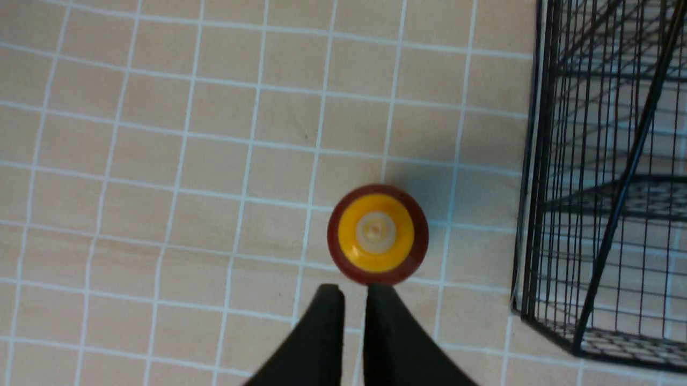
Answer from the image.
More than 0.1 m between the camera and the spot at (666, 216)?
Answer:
yes
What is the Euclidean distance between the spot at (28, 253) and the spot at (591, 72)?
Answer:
roughly 0.410 m
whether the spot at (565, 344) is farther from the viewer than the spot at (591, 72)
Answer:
no
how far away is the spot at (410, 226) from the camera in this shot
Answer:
roughly 0.197 m
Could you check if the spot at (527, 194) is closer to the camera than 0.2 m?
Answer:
no
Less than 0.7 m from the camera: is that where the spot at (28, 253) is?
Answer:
yes
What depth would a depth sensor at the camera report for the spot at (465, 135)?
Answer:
roughly 0.332 m
